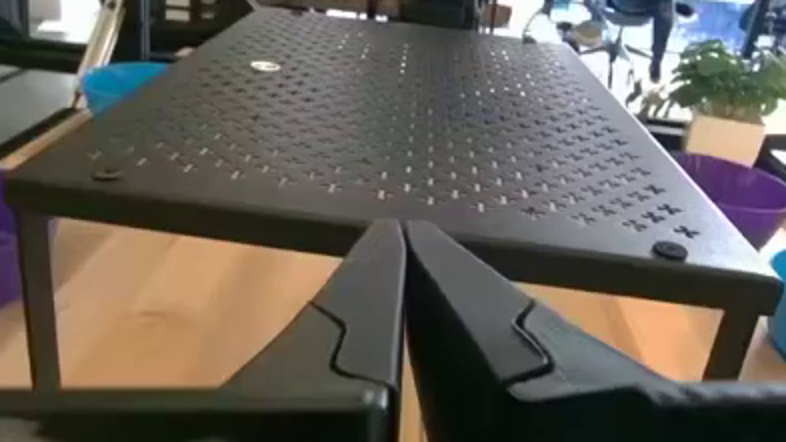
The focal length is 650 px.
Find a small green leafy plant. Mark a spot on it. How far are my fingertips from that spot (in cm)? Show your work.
Where the fingertips would meet: pixel (419, 256), depth ≈ 10.9 cm
Small green leafy plant: pixel (729, 87), depth ≈ 61.8 cm
Ahead = object depth − fingertip depth = 61.8 − 10.9 = 50.9 cm
Right of the fingertips ≈ 34.5 cm
Down from the fingertips ≈ -7.4 cm
Distance = √(ahead² + right² + down²) = √(50.9² + 34.5² + (-7.4)²) = 61.9 cm
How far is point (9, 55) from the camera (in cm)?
79.3
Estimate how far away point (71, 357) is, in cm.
33.9
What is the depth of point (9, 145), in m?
0.58
